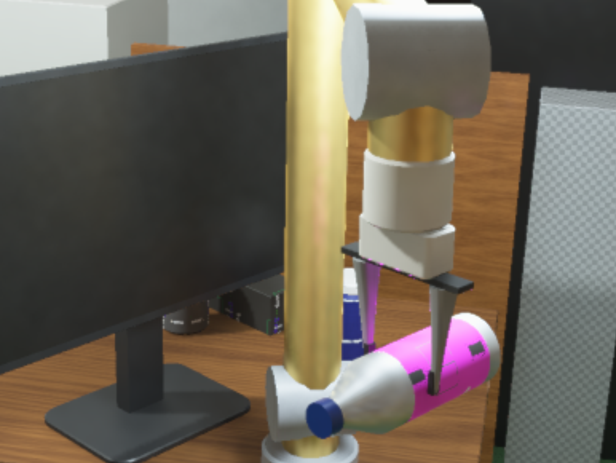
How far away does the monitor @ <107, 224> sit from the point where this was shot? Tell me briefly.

The monitor @ <107, 224> sits about 1.37 meters away.

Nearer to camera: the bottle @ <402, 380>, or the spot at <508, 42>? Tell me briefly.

The bottle @ <402, 380>, I think.

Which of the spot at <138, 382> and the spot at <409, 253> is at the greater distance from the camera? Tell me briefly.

The spot at <138, 382>, it's more distant.

